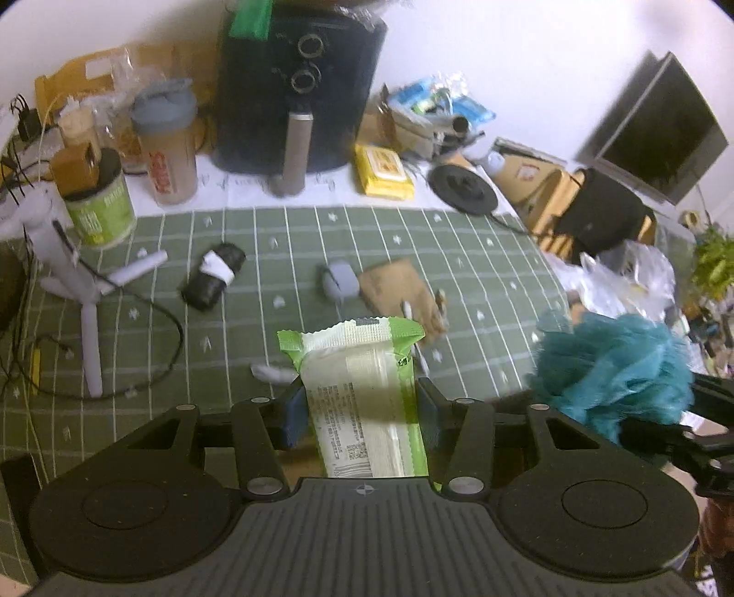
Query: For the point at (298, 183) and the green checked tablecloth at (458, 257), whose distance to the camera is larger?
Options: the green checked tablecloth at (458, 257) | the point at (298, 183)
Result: the green checked tablecloth at (458, 257)
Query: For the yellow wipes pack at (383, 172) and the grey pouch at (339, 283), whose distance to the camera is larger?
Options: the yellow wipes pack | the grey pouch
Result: the yellow wipes pack
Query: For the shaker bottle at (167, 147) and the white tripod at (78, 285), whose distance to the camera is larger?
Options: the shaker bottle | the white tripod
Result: the shaker bottle
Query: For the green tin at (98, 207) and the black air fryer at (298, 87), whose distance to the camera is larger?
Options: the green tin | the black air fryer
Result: the black air fryer
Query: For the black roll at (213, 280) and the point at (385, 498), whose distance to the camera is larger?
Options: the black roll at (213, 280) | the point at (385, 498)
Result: the black roll at (213, 280)
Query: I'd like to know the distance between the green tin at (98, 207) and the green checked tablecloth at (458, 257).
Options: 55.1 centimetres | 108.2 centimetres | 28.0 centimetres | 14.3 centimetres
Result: 55.1 centimetres
